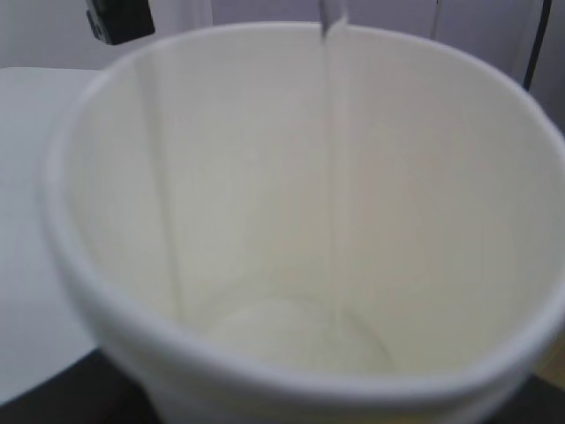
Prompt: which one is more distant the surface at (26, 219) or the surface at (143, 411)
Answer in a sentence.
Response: The surface at (26, 219) is more distant.

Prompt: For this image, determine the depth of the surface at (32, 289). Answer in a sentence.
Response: That's 27.4 cm.

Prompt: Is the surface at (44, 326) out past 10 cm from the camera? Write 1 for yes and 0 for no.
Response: 1

